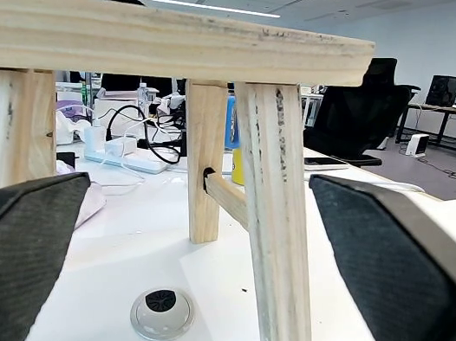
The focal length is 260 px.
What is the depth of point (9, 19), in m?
0.092
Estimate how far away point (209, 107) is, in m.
0.269
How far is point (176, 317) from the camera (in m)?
0.235
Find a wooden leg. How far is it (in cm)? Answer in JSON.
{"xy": [269, 108], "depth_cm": 13.8}
